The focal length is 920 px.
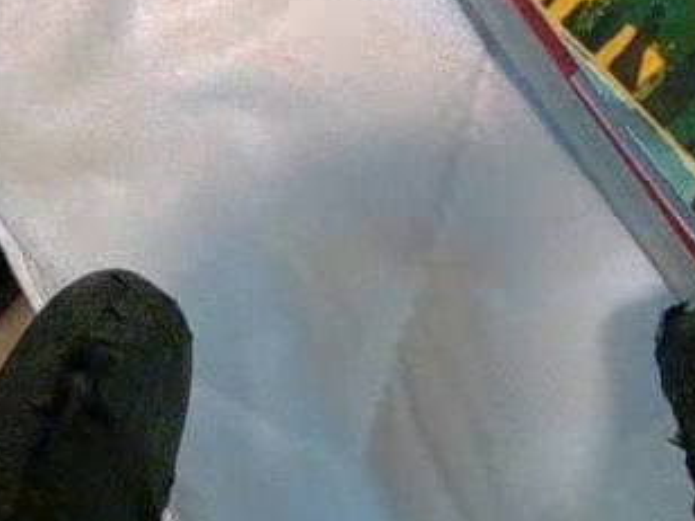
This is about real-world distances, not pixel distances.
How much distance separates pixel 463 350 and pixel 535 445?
0.02 metres

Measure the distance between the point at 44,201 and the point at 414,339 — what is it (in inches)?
2.72

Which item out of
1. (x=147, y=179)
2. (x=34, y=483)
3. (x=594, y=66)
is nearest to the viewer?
(x=34, y=483)

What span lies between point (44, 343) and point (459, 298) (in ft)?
0.21

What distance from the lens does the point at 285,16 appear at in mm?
136

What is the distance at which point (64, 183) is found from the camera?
0.15 m

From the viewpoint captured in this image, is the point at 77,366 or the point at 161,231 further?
the point at 161,231

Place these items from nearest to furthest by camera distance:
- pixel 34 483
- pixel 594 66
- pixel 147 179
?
pixel 34 483 → pixel 594 66 → pixel 147 179

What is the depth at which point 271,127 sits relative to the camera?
138 mm

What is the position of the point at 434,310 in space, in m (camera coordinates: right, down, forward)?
(0.013, 0.007, 0.133)

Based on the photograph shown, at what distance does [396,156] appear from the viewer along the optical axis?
0.433ft

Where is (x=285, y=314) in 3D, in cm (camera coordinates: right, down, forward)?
(-1.0, 0.8, 14.2)

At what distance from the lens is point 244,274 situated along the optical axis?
0.469 ft

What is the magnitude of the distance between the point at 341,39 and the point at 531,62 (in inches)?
1.09

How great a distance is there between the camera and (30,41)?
0.15 m

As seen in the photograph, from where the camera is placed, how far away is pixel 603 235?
0.404ft

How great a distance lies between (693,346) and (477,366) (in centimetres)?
4.2

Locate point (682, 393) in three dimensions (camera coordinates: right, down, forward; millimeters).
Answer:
(35, 14, 97)

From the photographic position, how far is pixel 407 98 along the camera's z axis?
0.430 ft

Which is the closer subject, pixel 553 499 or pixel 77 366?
pixel 77 366

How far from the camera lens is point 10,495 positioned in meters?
0.07

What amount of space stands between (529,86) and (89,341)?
0.232 ft
